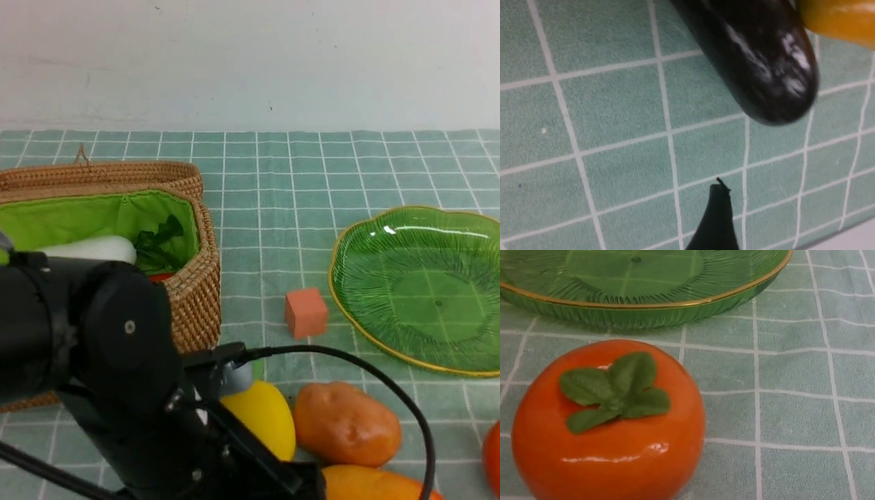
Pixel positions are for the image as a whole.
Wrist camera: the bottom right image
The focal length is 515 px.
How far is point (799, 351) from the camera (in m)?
0.34
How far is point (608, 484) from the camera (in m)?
0.20
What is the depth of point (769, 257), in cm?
38.8
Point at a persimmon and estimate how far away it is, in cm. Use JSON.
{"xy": [608, 433], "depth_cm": 20.4}
